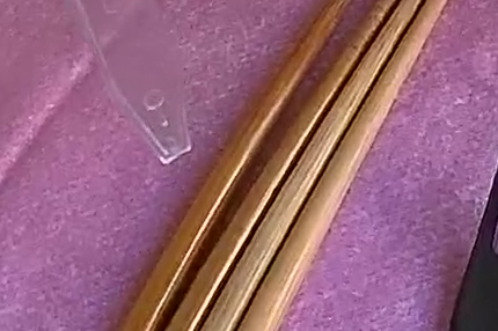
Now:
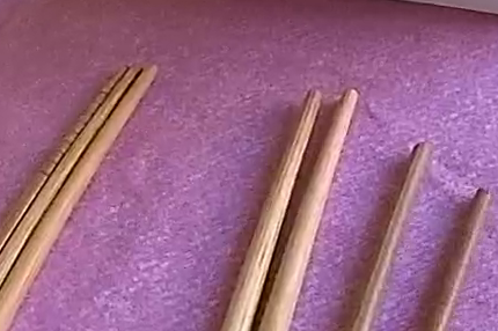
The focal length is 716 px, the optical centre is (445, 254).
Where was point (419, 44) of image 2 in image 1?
out of view
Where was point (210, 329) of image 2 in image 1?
out of view
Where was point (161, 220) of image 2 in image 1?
out of view
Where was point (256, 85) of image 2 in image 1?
out of view
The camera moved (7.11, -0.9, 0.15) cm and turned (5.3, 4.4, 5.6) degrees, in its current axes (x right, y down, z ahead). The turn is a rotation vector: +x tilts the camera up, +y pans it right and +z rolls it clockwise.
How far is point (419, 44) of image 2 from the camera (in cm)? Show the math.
Same point in image 1: out of view, so can't triangulate
Estimated depth ≈ 19.1 cm
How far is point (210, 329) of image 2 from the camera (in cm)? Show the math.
Same point in image 1: out of view, so can't triangulate
Estimated depth ≈ 14.6 cm
